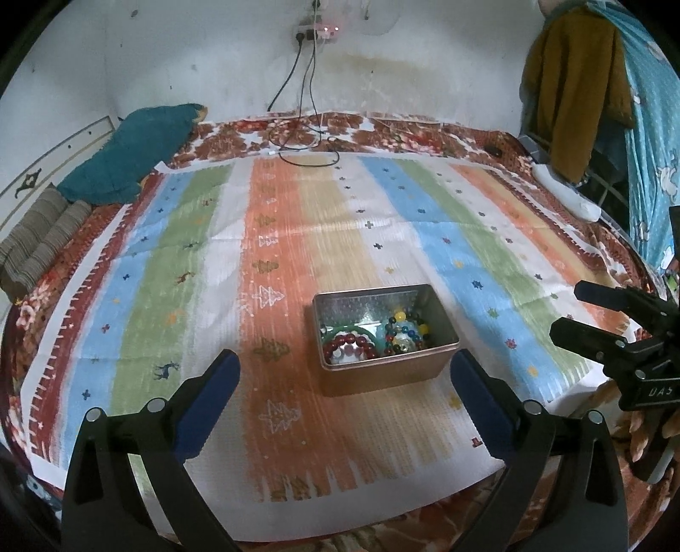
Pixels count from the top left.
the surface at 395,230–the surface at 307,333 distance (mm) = 269
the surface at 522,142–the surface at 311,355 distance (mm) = 1488
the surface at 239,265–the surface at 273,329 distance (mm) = 136
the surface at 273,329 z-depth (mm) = 306
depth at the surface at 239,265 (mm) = 382
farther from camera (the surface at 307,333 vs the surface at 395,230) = surface at 395,230
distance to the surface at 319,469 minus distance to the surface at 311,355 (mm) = -96
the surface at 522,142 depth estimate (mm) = 1023
